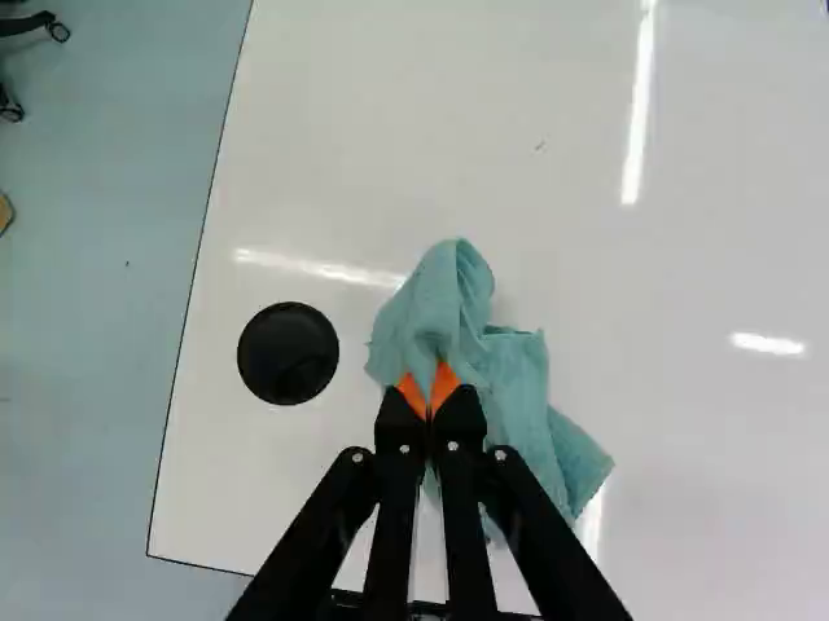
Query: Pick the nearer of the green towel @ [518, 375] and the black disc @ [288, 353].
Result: Of the two, the green towel @ [518, 375] and the black disc @ [288, 353], the one nearest the camera is the green towel.
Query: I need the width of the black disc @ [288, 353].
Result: The black disc @ [288, 353] is approximately 85 mm in width.
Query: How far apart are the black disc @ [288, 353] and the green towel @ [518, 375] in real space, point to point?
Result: In the real scene, the black disc @ [288, 353] and the green towel @ [518, 375] are separated by 185 mm, point to point.
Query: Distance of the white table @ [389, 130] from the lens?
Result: The scene depth at the white table @ [389, 130] is 280 mm.
